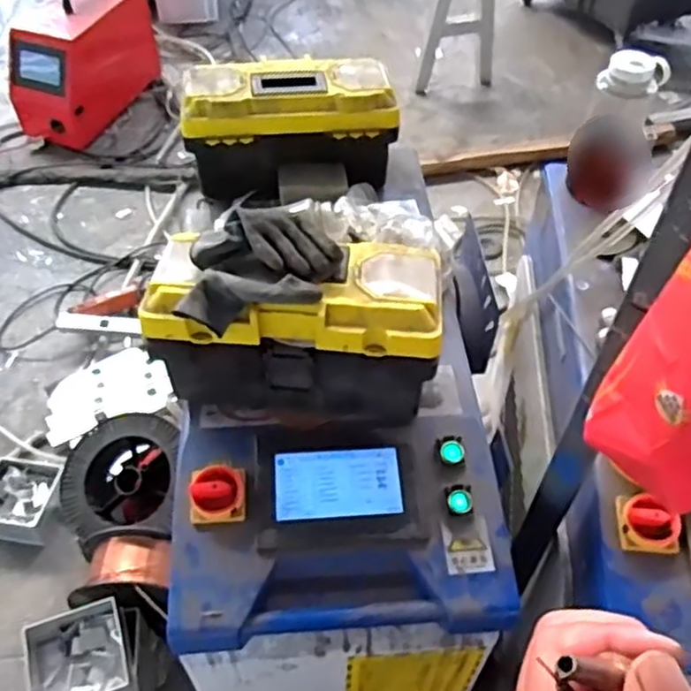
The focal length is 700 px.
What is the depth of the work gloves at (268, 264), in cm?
81.8
